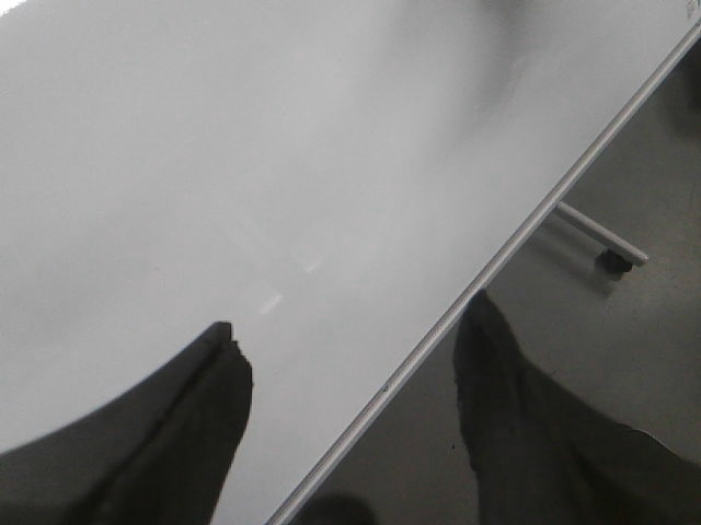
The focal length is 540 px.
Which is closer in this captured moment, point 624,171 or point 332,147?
point 332,147

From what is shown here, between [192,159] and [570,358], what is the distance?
1.037 m

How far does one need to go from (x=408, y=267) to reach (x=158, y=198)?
0.197 meters

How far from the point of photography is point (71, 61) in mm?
256

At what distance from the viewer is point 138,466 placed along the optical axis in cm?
7.1

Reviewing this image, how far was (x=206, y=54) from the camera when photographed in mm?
290

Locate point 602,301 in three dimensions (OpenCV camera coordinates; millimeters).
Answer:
(551, 138, 1185)

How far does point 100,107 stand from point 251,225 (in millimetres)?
105

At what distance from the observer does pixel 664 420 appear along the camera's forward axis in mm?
1068

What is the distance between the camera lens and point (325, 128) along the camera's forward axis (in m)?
0.343

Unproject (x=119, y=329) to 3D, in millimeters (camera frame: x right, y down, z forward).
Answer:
(-128, 51, 298)

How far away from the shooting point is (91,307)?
0.940 feet

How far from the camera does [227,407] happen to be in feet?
0.339

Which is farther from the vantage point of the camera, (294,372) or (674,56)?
(674,56)

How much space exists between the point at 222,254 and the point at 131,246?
0.052 meters

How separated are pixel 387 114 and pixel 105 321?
0.712 feet

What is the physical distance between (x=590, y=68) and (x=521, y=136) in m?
0.103

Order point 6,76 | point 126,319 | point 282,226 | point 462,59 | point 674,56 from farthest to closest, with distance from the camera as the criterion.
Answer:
point 674,56
point 462,59
point 282,226
point 126,319
point 6,76

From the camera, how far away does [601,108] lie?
0.513m

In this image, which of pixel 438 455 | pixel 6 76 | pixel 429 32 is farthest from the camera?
pixel 438 455

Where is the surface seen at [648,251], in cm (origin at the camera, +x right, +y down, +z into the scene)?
(67.8, 2.9, 123.4)

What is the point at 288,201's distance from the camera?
1.117 ft

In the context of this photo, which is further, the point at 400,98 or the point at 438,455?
the point at 438,455
